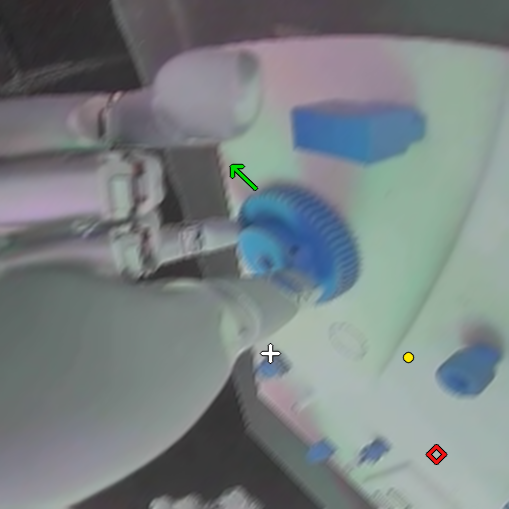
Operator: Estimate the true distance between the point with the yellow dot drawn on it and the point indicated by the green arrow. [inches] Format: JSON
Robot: {"answer_in": 5}
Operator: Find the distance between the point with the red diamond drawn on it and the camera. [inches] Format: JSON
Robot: {"answer_in": 5}
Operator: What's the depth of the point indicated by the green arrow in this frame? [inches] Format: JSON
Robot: {"answer_in": 6}
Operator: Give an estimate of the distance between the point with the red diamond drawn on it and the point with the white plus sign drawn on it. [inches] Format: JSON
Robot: {"answer_in": 6}
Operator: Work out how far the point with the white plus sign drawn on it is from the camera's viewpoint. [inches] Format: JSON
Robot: {"answer_in": 10}
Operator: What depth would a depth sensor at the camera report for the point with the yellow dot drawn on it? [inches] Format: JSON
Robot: {"answer_in": 5}
